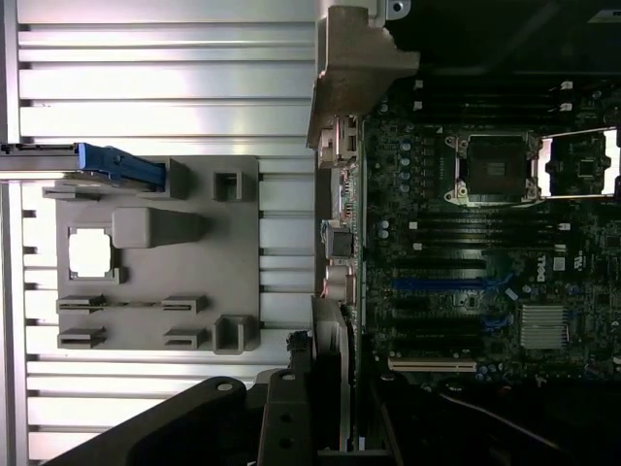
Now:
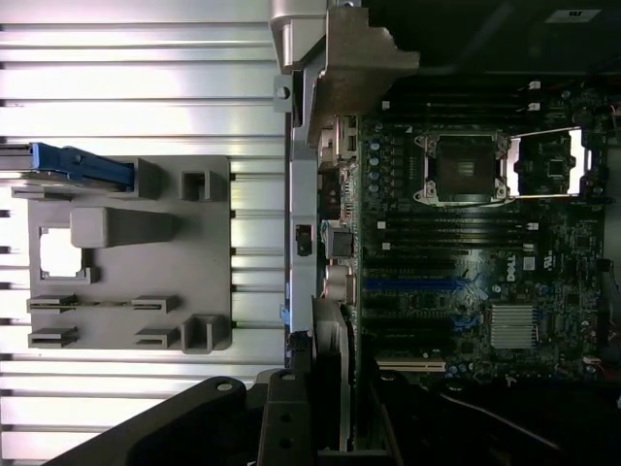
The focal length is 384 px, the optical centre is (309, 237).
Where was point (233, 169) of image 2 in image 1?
[262, 169]
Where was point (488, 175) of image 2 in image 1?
[519, 175]
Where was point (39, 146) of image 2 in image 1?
[85, 146]
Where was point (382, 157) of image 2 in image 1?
[413, 158]
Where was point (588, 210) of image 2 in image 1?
[618, 210]
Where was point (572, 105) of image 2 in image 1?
[604, 105]
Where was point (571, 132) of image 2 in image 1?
[607, 132]
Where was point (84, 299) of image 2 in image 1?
[112, 299]
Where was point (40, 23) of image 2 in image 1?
[68, 23]
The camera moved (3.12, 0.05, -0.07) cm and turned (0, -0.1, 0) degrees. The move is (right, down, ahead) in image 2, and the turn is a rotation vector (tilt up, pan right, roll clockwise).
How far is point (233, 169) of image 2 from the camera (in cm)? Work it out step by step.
Match in image 1: (262, 169)
Lens distortion: small
Corrected for the turn = (262, 169) rotated by (0, 0.1, 0) degrees = (263, 169)
Parallax in x = 263 - 233 = 30 px
Pixels from centre = 263 - 309 = -46 px
Depth = (focal length * move right - pixels from centre * move ahead) / parallax = (384 * 3.12 - (-46) * (-0.07)) / 30 = (1198.08 - 3.22) / 30 = 1194.86 / 30 = 39.8 cm
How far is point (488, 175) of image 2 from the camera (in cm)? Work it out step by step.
Match in image 1: (519, 175)
Lens distortion: small
Corrected for the turn = (519, 175) rotated by (0, 0.1, 0) degrees = (520, 175)
Parallax in x = 520 - 488 = 32 px
Pixels from centre = 520 - 309 = 211 px
Depth = (focal length * move right - pixels from centre * move ahead) / parallax = (384 * 3.12 - 211 * (-0.07)) / 32 = (1198.08 - (-14.77)) / 32 = 1212.85 / 32 = 37.9 cm
